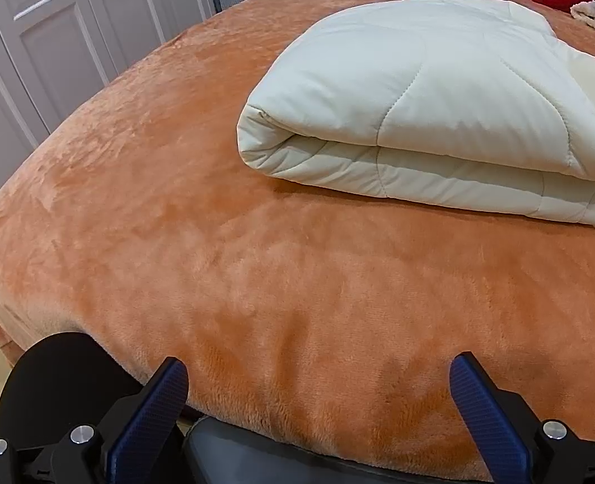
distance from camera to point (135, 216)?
25.1 cm.
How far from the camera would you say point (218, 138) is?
30.8 cm.
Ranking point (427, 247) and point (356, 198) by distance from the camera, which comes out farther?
Point (356, 198).
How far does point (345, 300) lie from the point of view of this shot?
18.0 cm.
